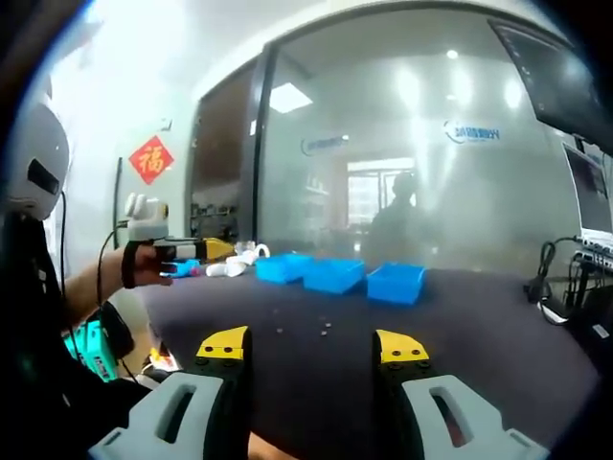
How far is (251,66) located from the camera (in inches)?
44.24

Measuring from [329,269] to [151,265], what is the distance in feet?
1.586

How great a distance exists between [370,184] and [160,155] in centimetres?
170.5

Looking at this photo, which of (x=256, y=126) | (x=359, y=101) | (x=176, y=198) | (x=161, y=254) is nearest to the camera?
(x=161, y=254)

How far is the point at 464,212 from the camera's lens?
1.913 ft

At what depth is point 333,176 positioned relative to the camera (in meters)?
0.843

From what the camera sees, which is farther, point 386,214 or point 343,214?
point 343,214

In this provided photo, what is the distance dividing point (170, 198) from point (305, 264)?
4.958ft

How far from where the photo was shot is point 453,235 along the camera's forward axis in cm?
61.1

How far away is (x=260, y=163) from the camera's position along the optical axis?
1055mm

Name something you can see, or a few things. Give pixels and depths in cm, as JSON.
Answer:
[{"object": "table", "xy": [479, 326], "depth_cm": 22.7}]

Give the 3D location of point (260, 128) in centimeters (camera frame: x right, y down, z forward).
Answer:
(-32.6, -62.2, 103.1)

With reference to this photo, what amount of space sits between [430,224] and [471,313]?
0.440m

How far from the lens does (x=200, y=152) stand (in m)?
1.469

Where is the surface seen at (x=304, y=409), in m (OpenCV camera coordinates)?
(-0.011, 0.158, 0.133)

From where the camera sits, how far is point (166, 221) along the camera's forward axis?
25.4 cm

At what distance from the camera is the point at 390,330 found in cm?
28.0
